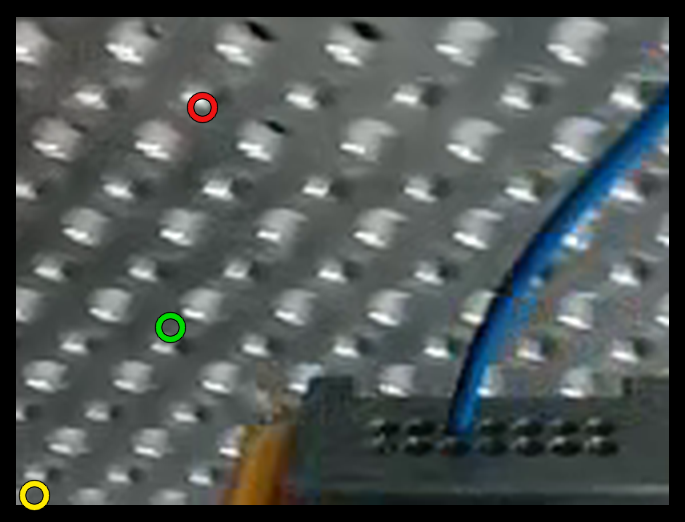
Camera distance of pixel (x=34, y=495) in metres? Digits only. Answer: 0.307
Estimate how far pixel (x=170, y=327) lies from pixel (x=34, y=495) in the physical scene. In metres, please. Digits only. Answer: 0.070
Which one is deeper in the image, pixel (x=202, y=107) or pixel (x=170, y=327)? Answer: pixel (x=170, y=327)
